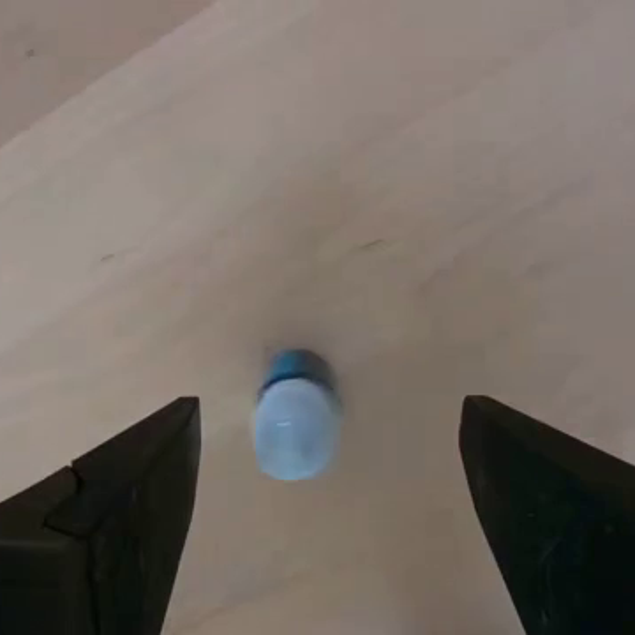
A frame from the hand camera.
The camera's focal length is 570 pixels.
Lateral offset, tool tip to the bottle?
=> 0.2 centimetres left
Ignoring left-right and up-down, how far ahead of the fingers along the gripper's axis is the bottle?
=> 1.3 centimetres
